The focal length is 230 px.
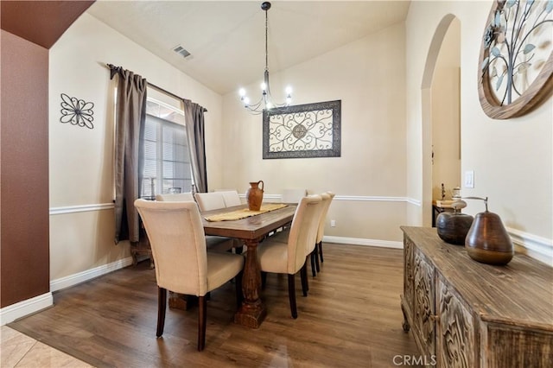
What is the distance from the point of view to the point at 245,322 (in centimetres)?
171

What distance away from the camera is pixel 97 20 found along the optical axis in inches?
102

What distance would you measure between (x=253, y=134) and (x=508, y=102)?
3.80 m

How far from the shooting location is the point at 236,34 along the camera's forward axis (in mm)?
3205

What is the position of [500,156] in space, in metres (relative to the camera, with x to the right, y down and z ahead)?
(1.22, -0.15, 1.25)

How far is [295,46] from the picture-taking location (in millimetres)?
3670

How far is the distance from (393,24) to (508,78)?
3.14 metres

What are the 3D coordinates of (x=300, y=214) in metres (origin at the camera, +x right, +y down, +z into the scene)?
(0.19, 0.24, 1.79)

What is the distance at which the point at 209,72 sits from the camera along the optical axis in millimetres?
3941

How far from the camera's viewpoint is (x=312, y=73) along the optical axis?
4.10 metres

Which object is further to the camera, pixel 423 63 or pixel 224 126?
pixel 224 126

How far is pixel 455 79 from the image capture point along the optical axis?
3441 millimetres

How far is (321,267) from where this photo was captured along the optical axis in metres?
2.90

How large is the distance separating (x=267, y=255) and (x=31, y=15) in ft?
8.49

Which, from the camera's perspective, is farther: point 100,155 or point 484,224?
point 100,155

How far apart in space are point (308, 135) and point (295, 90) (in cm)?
87

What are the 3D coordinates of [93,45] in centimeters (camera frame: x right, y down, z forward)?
(-204, -155, 257)

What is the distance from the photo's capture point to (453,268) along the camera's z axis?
914 mm

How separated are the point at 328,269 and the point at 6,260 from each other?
2.95 metres

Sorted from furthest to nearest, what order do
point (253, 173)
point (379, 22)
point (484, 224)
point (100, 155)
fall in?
1. point (253, 173)
2. point (379, 22)
3. point (100, 155)
4. point (484, 224)

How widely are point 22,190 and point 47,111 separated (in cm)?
71

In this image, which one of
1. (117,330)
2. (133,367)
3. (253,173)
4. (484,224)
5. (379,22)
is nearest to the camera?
(484,224)

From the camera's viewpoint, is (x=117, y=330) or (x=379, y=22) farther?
(x=379, y=22)
